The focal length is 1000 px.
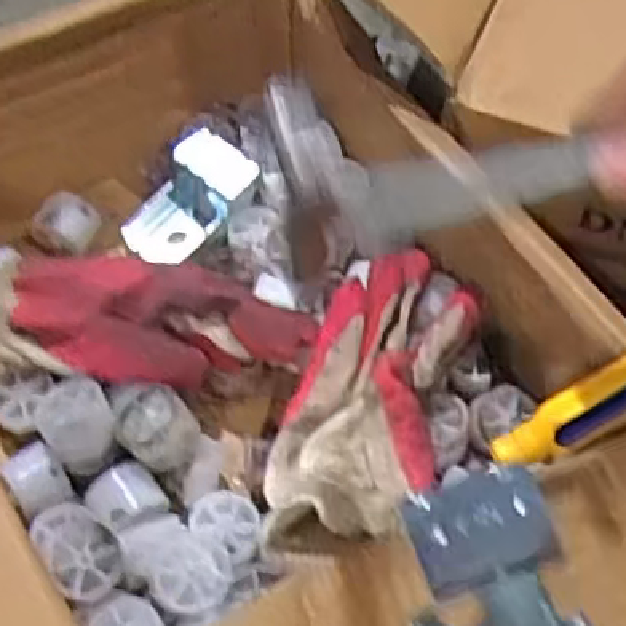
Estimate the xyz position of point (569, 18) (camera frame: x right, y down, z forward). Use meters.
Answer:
(0.138, -0.159, 0.531)

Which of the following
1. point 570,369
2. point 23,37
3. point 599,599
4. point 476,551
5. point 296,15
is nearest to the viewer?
point 476,551

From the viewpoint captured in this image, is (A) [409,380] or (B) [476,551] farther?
(A) [409,380]

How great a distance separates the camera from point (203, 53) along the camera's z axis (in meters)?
0.602

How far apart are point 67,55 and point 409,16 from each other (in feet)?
0.838

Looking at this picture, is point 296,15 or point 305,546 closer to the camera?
point 305,546

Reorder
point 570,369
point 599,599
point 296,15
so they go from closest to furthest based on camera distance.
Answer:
point 599,599 < point 570,369 < point 296,15

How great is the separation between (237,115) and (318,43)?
8.1 cm

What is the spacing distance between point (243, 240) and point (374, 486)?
0.178m

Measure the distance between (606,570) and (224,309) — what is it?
22.1 cm

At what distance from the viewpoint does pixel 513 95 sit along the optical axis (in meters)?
0.508

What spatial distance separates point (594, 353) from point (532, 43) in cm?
17.3

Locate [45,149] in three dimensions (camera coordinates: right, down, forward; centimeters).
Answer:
(-16.0, -9.8, 60.1)

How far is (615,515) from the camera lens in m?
0.425

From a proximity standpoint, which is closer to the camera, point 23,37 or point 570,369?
point 570,369

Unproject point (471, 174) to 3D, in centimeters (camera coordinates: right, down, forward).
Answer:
(8.3, -7.2, 51.8)

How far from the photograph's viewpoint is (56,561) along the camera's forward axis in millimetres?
462

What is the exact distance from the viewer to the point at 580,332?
465 millimetres

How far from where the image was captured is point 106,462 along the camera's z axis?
506 mm

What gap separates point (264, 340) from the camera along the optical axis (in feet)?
1.685

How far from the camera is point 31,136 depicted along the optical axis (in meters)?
0.590

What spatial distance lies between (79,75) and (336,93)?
153 millimetres

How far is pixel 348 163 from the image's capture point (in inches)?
23.88
